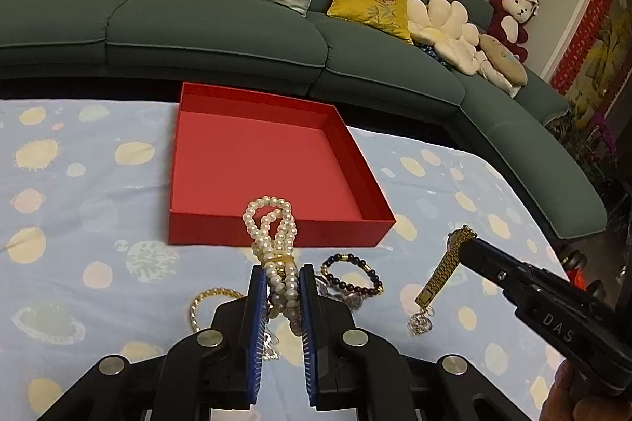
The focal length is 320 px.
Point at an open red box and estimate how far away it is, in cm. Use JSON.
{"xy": [264, 165], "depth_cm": 42.0}
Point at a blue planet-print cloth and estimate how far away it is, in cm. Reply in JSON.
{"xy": [25, 243], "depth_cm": 23.6}
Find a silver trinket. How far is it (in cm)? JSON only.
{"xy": [420, 322], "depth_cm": 31.7}
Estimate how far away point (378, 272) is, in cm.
35.0
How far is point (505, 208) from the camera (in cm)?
56.4
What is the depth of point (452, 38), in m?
1.43
